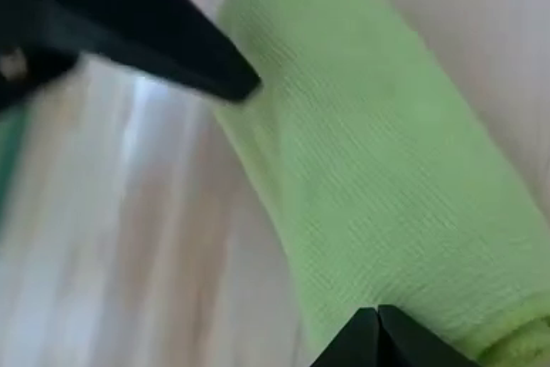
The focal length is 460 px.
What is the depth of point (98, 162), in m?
0.278
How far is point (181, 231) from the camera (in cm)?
22.1
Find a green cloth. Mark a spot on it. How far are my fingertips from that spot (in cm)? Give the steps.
Where the fingertips would meet: pixel (373, 327), depth ≈ 11.0 cm
Green cloth: pixel (414, 232), depth ≈ 11.2 cm
Forward = object depth − fingertip depth = 11.2 − 11.0 = 0.2 cm
Right of the fingertips ≈ 1.0 cm
Down from the fingertips ≈ -2.3 cm
Straight-line distance = √(forward² + right² + down²) = √(0.2² + 1.0² + (-2.3)²) = 2.5 cm
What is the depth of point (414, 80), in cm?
13.0
